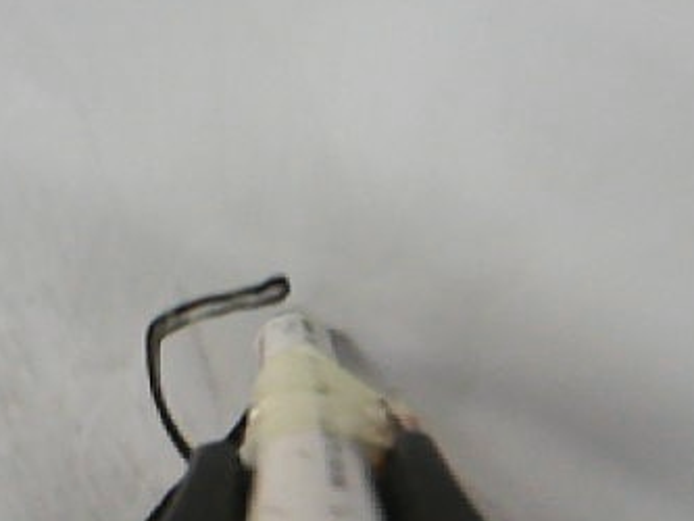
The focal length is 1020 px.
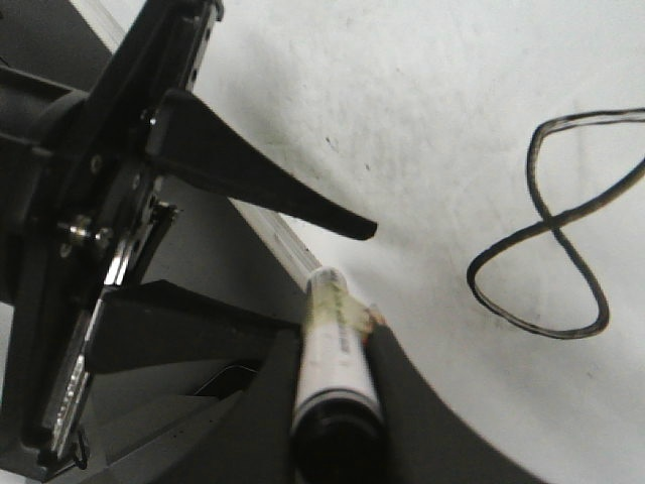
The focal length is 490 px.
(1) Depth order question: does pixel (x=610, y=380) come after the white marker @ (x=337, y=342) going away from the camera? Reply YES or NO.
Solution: YES
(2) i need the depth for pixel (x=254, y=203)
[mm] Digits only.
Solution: 156
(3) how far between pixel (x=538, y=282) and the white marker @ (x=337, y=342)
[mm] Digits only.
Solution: 114
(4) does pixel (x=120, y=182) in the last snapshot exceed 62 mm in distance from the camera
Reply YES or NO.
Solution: YES
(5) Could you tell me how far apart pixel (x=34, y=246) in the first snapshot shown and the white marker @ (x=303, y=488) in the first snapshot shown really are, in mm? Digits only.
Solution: 163
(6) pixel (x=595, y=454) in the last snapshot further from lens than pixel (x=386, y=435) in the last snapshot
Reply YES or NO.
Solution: YES
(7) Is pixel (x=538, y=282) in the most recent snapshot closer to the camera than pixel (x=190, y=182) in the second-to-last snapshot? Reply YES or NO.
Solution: YES
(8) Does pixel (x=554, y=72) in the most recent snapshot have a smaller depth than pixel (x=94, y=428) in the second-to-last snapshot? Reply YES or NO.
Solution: YES
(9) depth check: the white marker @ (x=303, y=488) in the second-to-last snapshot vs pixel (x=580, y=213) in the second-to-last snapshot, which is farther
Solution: pixel (x=580, y=213) in the second-to-last snapshot
